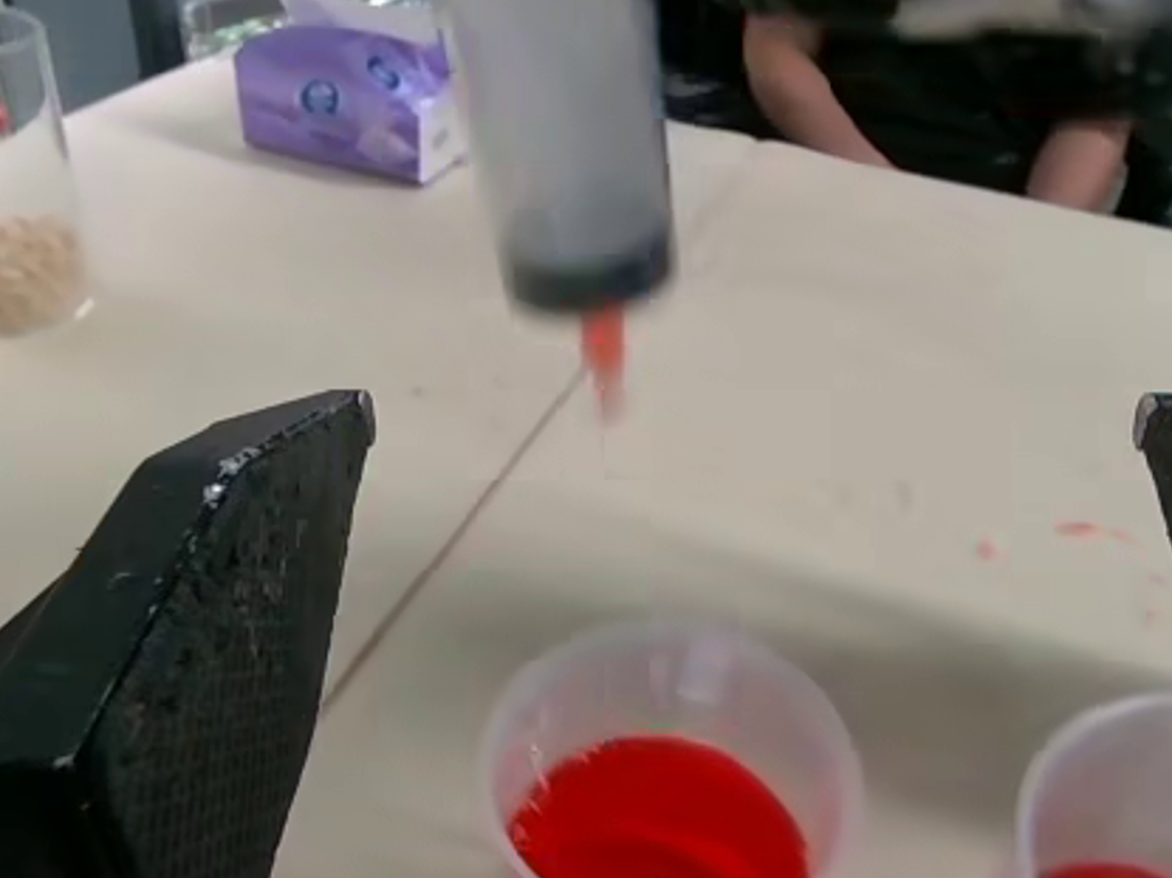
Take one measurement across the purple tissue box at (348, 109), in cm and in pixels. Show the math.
Physical size ≈ 7.4 cm
Opposite edges: (341, 164), (360, 30)
Apparent size = √((360 - 341)² + (164 - 30)²) = 135 px
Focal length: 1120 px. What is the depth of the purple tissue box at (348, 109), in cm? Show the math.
Distance = focal length × physical size / apparent size = 1120 × 7.4 / 135 = 61.4 cm
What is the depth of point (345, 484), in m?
0.095
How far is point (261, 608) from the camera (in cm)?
7.5
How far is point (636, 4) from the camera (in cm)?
20.3
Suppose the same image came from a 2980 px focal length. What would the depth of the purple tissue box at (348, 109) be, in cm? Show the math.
Distance = focal length × physical size / apparent size = 2980 × 7.4 / 135 = 163.3 cm
